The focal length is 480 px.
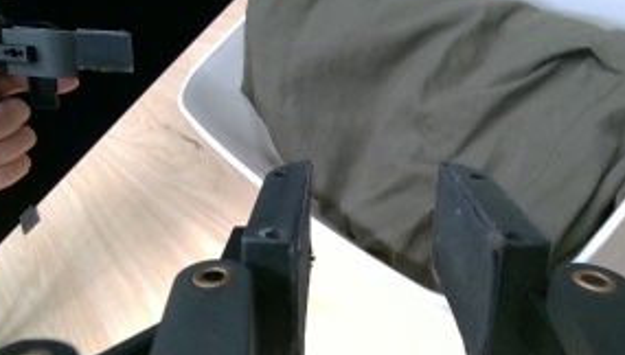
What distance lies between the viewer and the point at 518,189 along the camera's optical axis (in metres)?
0.17

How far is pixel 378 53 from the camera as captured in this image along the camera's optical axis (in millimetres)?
274

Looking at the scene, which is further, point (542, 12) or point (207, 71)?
point (207, 71)

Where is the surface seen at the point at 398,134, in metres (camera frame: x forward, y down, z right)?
(0.251, -0.023, 0.046)

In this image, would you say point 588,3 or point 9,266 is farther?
point 9,266

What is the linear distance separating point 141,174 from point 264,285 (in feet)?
1.43

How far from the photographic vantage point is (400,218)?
0.22 m

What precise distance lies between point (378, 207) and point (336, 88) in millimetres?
86

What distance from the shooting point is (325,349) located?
0.26 metres

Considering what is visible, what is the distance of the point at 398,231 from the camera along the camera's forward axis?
0.21m

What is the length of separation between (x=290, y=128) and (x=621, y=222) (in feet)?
0.67

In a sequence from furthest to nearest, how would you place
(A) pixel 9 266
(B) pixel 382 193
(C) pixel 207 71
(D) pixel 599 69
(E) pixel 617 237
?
(A) pixel 9 266 → (C) pixel 207 71 → (B) pixel 382 193 → (D) pixel 599 69 → (E) pixel 617 237

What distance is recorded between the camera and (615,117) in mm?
170

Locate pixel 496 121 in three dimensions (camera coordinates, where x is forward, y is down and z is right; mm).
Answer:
(213, -25, 84)

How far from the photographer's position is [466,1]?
258 mm

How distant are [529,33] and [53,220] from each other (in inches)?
19.59

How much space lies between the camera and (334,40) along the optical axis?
0.917 feet

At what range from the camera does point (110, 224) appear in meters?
0.45

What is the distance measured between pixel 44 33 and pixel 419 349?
0.24m

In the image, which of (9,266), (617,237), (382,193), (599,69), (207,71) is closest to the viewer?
(617,237)

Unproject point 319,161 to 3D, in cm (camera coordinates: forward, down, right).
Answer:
(29.3, -1.0, 0.4)

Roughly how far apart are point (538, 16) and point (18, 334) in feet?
1.54

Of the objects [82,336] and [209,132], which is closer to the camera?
[209,132]
